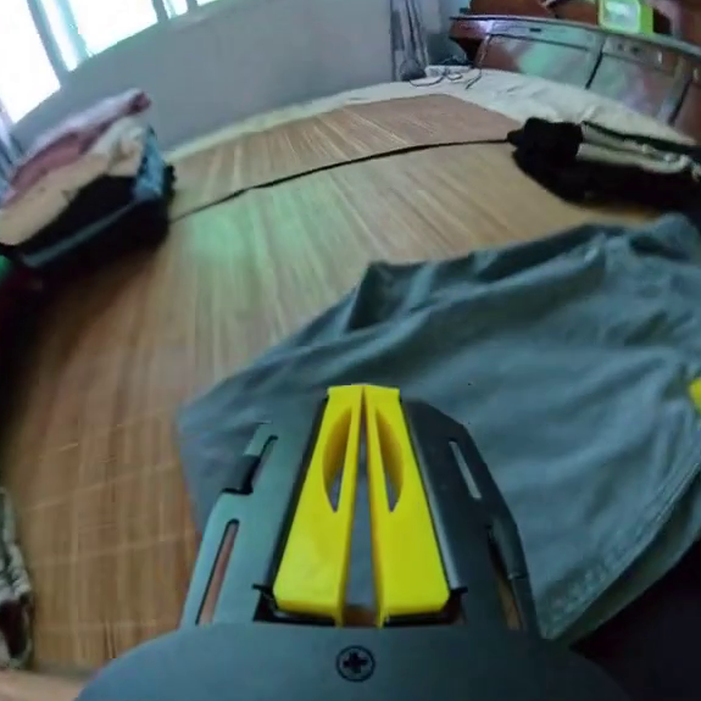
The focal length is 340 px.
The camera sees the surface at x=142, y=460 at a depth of 295 mm.
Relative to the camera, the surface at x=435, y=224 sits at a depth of 469 mm.
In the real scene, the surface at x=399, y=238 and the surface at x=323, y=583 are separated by 453 mm, point to point.
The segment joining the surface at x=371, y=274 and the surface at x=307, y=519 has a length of 280 mm.
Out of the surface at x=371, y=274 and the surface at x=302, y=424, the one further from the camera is the surface at x=371, y=274.
